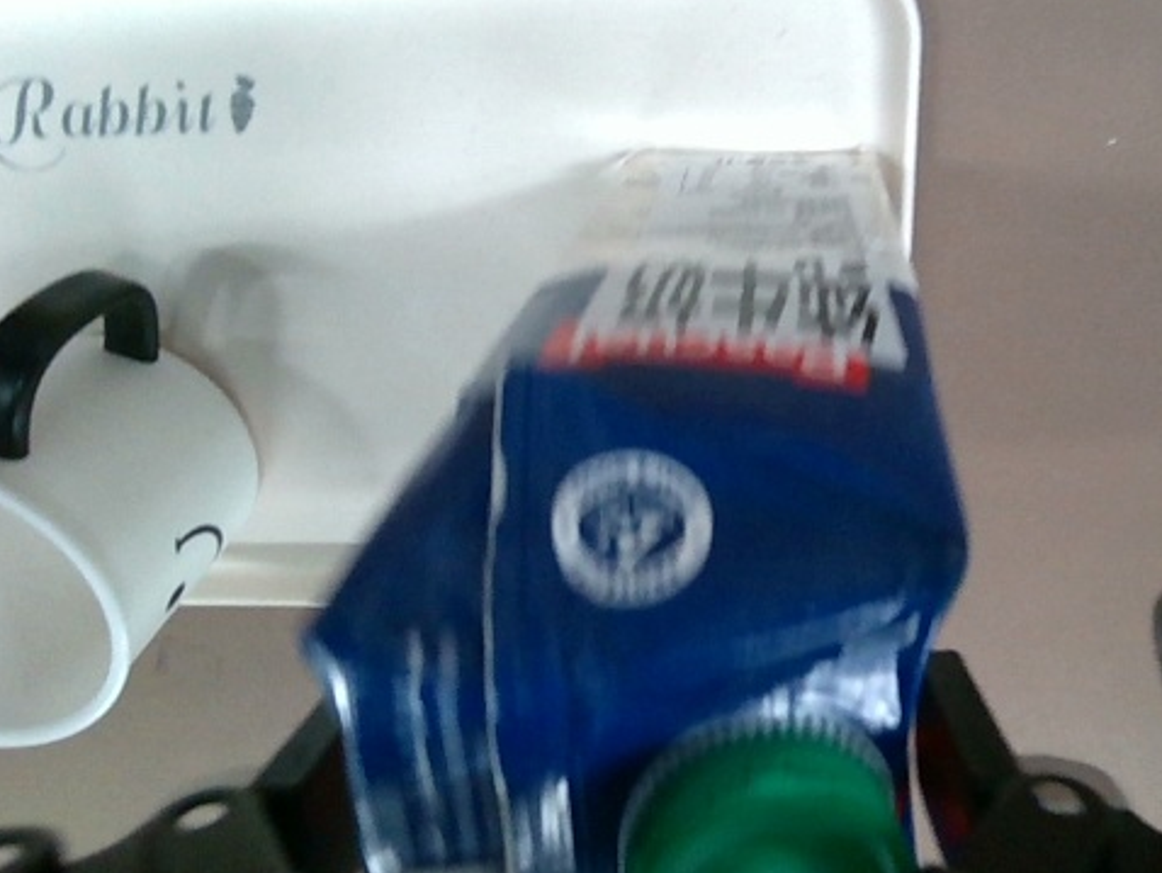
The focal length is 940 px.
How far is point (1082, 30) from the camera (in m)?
0.26
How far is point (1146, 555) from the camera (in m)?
0.33
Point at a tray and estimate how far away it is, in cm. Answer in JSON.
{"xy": [339, 144], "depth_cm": 27.8}
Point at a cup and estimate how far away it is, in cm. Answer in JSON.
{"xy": [100, 475], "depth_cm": 25.8}
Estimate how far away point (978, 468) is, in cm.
31.9
